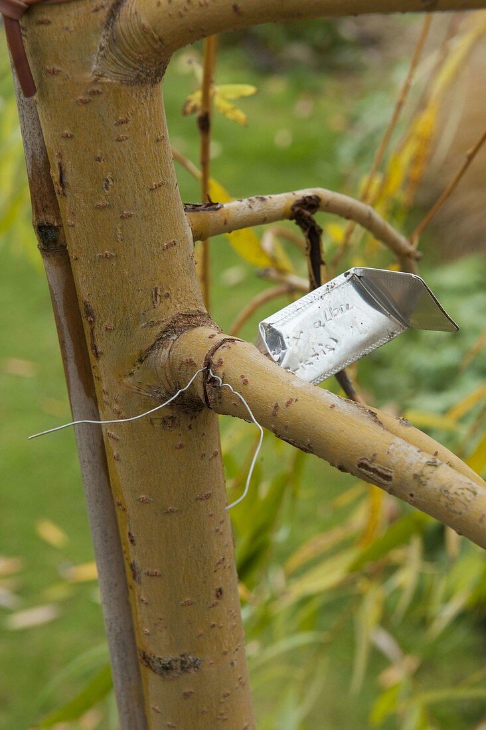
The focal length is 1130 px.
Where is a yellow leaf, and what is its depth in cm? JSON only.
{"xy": [32, 617], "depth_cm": 136.7}
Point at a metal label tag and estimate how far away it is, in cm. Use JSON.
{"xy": [348, 321], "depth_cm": 49.1}
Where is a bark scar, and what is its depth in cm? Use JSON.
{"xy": [170, 664], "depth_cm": 52.4}
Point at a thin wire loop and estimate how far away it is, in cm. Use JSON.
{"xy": [166, 404], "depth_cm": 47.0}
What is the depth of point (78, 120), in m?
0.441
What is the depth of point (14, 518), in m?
1.535
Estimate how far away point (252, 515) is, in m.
0.863
